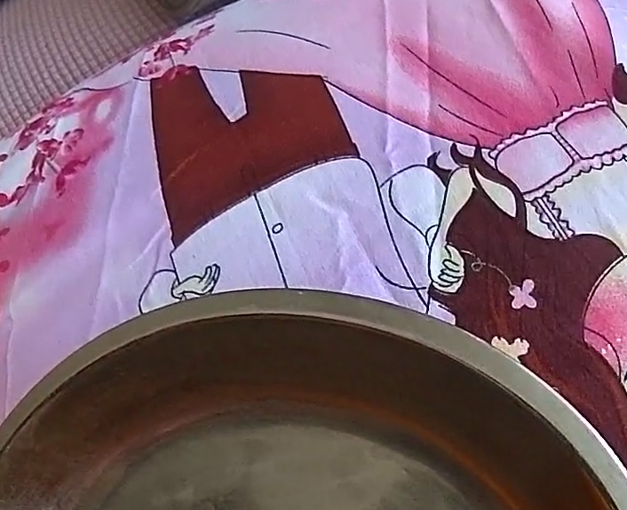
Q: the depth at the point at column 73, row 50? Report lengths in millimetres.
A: 332 mm
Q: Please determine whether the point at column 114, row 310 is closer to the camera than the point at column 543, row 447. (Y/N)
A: N
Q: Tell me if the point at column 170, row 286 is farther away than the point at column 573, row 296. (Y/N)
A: Y
